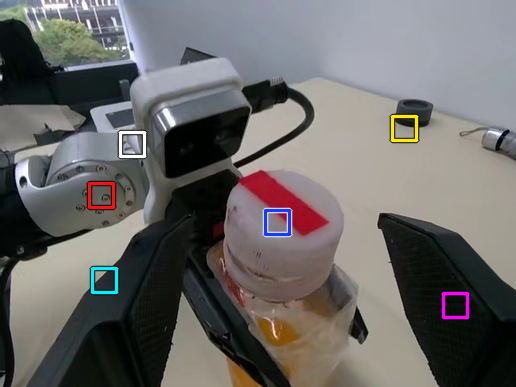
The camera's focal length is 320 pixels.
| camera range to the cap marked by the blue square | 10.1 cm |
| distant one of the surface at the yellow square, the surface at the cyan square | the surface at the yellow square |
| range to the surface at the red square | 21.9 cm |
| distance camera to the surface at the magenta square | 6.7 cm |
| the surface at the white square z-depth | 22.4 cm |
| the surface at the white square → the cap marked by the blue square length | 16.1 cm |
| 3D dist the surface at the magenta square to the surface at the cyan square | 7.4 cm |
